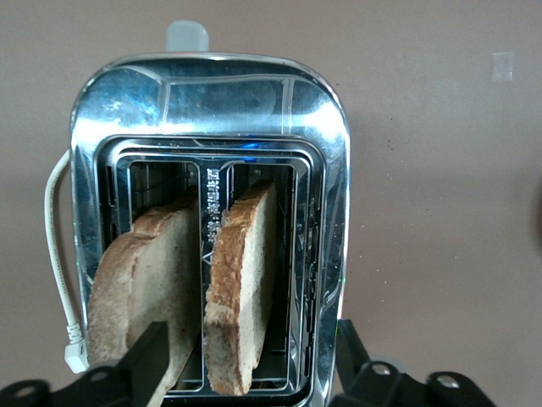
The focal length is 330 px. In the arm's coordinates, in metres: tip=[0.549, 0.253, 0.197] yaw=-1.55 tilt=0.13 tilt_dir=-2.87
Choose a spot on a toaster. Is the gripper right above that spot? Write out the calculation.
Toaster: pixel (168, 123)
Where the gripper would land: (253, 331)
Gap right in the image ≈ -0.040 m
Gap up in the image ≈ 0.102 m
Image right, in the arm's axes = (cos(yaw), sin(yaw)) = (cos(-1.55), sin(-1.55)) = (0.021, -1.000)
Image up, in the arm's axes = (-sin(yaw), cos(yaw)) = (1.000, 0.021)
Move = gap right · image right + gap up · image up = -0.040 · (0.021, -1.000) + 0.102 · (1.000, 0.021) = (0.101, 0.042) m
Goal = tip + move = (0.549, 0.253) + (0.101, 0.042) = (0.650, 0.295) m
Length of the move = √(0.101² + 0.042²) = 0.109 m
Lined up (within 0.02 m)? 0.109 ≥ 0.02, so no
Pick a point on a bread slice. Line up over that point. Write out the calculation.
Bread slice: pixel (240, 292)
Where the gripper would land: (253, 331)
Gap right in the image ≈ -0.004 m
Gap up in the image ≈ 0.028 m
Image right, in the arm's axes = (cos(yaw), sin(yaw)) = (cos(-1.55), sin(-1.55)) = (0.021, -1.000)
Image up, in the arm's axes = (-sin(yaw), cos(yaw)) = (1.000, 0.021)
Move = gap right · image right + gap up · image up = -0.004 · (0.021, -1.000) + 0.028 · (1.000, 0.021) = (0.028, 0.005) m
Goal = tip + move = (0.549, 0.253) + (0.028, 0.005) = (0.577, 0.258) m
Length of the move = √(0.028² + 0.005²) = 0.028 m
Lined up already (within 0.02 m)? 0.028 ≥ 0.02, so no
